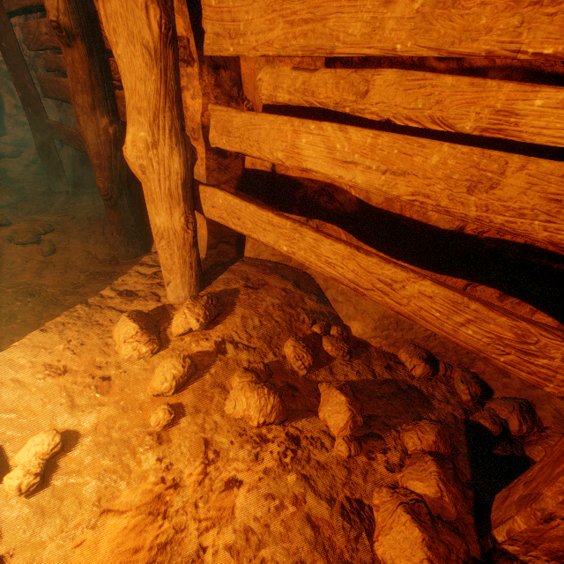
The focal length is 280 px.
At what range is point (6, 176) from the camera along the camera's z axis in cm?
466

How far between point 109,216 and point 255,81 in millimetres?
1944

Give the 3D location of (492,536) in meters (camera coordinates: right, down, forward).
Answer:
(0.90, 1.09, 1.20)

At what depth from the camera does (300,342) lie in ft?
7.21

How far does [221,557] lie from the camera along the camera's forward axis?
3.86ft

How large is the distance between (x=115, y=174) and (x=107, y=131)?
365mm

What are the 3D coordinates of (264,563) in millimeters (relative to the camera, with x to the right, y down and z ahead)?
(-71, 1160, 1162)

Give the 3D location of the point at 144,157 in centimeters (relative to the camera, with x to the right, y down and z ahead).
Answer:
(-91, -83, 187)

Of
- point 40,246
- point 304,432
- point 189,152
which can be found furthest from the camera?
point 40,246

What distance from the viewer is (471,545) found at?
4.10 ft

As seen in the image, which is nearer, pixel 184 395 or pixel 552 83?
pixel 552 83

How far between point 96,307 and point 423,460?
268 cm

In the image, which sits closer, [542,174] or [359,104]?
[542,174]

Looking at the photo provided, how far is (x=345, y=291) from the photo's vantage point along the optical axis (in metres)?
2.51

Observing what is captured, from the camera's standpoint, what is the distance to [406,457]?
160 cm

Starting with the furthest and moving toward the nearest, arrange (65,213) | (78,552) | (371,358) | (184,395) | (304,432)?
1. (65,213)
2. (371,358)
3. (184,395)
4. (304,432)
5. (78,552)

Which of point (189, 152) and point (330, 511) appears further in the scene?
point (189, 152)

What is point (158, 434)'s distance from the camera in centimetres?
166

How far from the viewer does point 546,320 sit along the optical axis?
1625 mm

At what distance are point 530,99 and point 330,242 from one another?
898 mm

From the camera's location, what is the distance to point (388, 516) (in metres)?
1.24

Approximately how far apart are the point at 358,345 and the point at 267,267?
1.15 m

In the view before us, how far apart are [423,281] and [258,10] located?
1469mm
